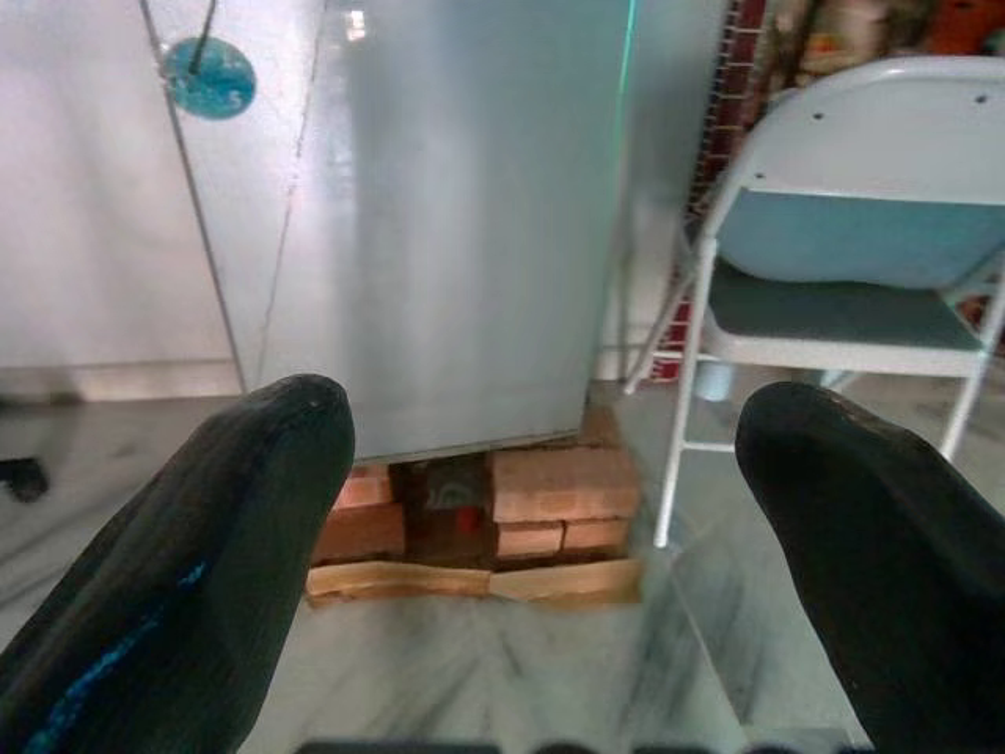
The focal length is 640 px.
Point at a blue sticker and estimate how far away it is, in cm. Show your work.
Location: (211, 87)
Edge pixels: (167, 78), (255, 78)
Apparent size = 255 - 167 = 88 px
Real size: about 7.8 cm
Depth = focal length * real size / apparent size = 640 * 7.8 / 88 = 56.7 cm
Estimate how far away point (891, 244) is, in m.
0.873
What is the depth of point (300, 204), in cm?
67.6
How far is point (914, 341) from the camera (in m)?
0.869
